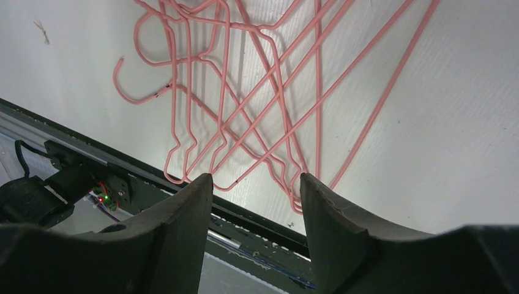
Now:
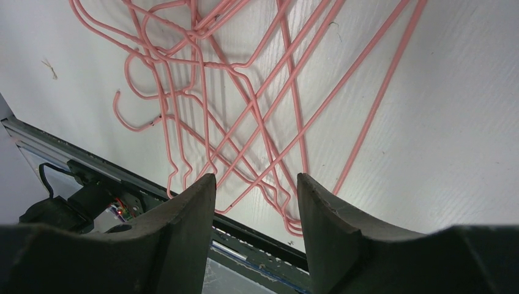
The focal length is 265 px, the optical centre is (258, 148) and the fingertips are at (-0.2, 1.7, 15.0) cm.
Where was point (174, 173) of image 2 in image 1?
[175, 148]
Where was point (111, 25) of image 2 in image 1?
out of view
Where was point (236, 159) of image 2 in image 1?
[246, 132]
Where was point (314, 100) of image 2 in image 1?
[336, 68]
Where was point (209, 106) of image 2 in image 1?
[226, 73]
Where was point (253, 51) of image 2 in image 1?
[281, 14]
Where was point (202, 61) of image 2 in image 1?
[229, 21]
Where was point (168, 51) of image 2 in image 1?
[191, 9]
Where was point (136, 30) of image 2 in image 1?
out of view
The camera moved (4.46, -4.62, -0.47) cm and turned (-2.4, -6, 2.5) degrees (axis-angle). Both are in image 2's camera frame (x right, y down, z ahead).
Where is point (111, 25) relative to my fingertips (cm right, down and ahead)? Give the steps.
Match in image 1: out of view, so can't triangulate
Depth by eye ≈ 29.3 cm
Right of the camera ≈ -16.4 cm
Down from the camera ≈ -13.7 cm
Offset = (right, down, depth) - fingertips = (-16.4, -13.7, 29.3) - (-0.2, 1.7, 15.0) = (-16.2, -15.4, 14.3) cm
Between the fingers? no
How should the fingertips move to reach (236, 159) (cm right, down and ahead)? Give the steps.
Match in image 1: (246, 132)
Lens distortion: small
With the camera's turn undone = (246, 132) rotated by (2.4, 6, -2.5) degrees = (273, 121)
Disparity in y = 121 - 159 = -38 px
Pixels from centre = 121 - 148 = -27 px
Depth = (focal length × move down - pixels from centre × move ahead) / disparity = (265 × (-4.62) - (-27) × (-0.47)) / (-38) = (-1224.3 - 12.69) / (-38) = -1236.99 / (-38) = 32.6 cm
Right of the camera = (x - centre x) × depth / focal length = (236 - 258) × 32.6 / 265 = -2.7 cm
Down from the camera = (y - centre y) × depth / focal length = (159 - 148) × 32.6 / 265 = 1.4 cm
Offset = (right, down, depth) - fingertips = (-2.7, 1.4, 32.6) - (-0.2, 1.7, 15.0) = (-2.5, -0.3, 17.6) cm
Between the fingers? no
